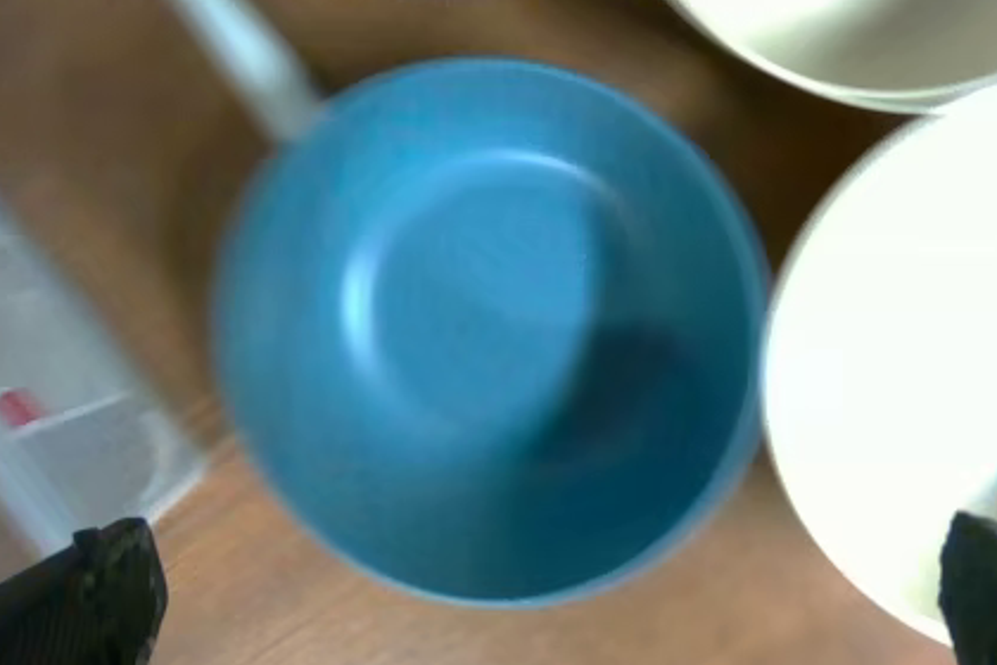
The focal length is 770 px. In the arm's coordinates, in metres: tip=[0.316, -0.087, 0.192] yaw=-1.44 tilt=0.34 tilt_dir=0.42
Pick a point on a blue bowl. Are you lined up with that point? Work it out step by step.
Blue bowl: at (487, 305)
Spot straight below the gripper: (588, 320)
Offset right in the image ≈ -0.038 m
Offset up in the image ≈ 0.005 m
Image right, in the arm's axes = (cos(yaw), sin(yaw)) = (cos(-1.44), sin(-1.44)) = (0.130, -0.991)
Image up, in the arm's axes = (-sin(yaw), cos(yaw)) = (0.991, 0.130)
Move = offset right × image right + offset up × image up = -0.038 × (0.130, -0.991) + 0.005 × (0.991, 0.130) = (0.000, 0.038) m
New position = tip + move = (0.316, -0.087) + (0.000, 0.038) = (0.316, -0.049) m
Distance to move = √(0.000² + 0.038²) = 0.038 m
Lined up (within 0.02 m)? 0.038 ≥ 0.02, so no
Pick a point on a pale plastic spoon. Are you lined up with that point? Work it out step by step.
Pale plastic spoon: at (231, 29)
Spot straight below the gripper: (588, 320)
Offset right in the image ≈ -0.137 m
Offset up in the image ≈ 0.109 m
Image right, in the arm's axes = (cos(yaw), sin(yaw)) = (cos(-1.44), sin(-1.44)) = (0.130, -0.991)
Image up, in the arm's axes = (-sin(yaw), cos(yaw)) = (0.991, 0.130)
Move = offset right × image right + offset up × image up = -0.137 × (0.130, -0.991) + 0.109 × (0.991, 0.130) = (0.090, 0.150) m
New position = tip + move = (0.316, -0.087) + (0.090, 0.150) = (0.406, 0.063) m
Distance to move = √(0.090² + 0.150²) = 0.175 m
Lined up (within 0.02 m)? 0.175 ≥ 0.02, so no
